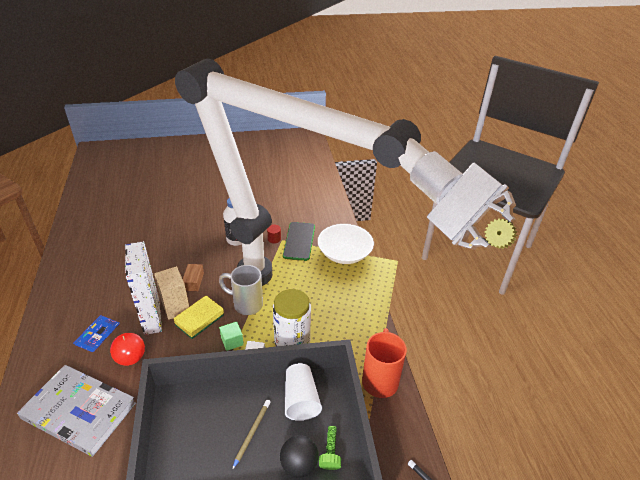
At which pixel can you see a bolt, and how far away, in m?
[330,455], 0.883 m

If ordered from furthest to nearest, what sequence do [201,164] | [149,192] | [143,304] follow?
[201,164]
[149,192]
[143,304]

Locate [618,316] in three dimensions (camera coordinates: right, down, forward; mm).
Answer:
(1281, 328, 2221)

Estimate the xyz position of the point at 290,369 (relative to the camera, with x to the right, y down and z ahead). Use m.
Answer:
(-0.057, 0.249, 0.994)

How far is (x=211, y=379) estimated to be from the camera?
40.66 inches

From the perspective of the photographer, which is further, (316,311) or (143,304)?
(316,311)

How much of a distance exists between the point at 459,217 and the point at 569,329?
5.252 feet

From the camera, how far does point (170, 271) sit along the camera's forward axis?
1.13 metres

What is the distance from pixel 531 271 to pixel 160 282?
1.86 metres

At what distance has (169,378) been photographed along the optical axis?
101.1cm

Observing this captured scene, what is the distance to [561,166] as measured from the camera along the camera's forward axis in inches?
87.62

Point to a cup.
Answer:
(300, 392)

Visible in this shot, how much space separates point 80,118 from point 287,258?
0.88 m

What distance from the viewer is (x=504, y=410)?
6.128 feet

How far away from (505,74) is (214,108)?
1.58m

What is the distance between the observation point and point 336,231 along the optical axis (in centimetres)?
135.2

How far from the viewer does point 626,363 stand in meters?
2.04

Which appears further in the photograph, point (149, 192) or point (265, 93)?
point (149, 192)

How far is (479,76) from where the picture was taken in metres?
4.05
